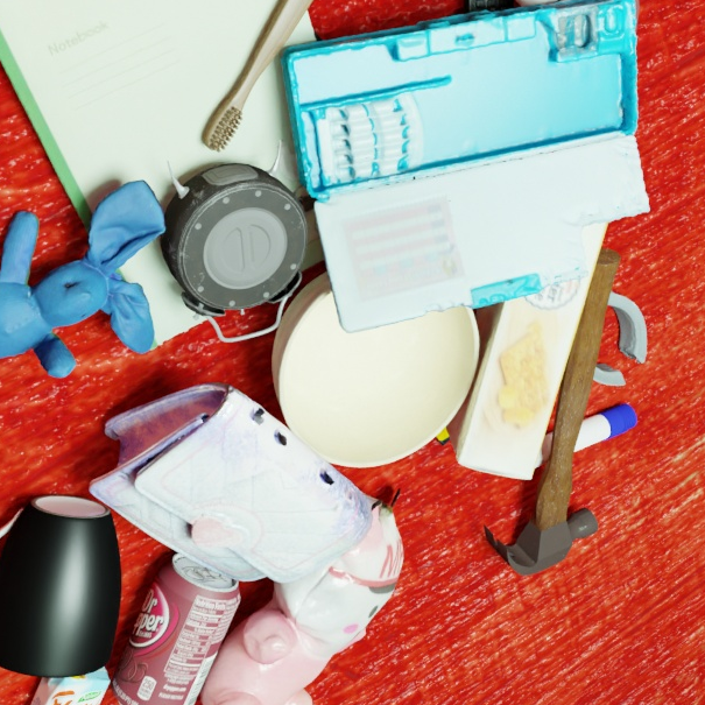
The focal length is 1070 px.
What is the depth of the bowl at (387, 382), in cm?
75.5
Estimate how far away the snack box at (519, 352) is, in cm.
78.9
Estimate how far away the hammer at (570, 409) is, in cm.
87.8
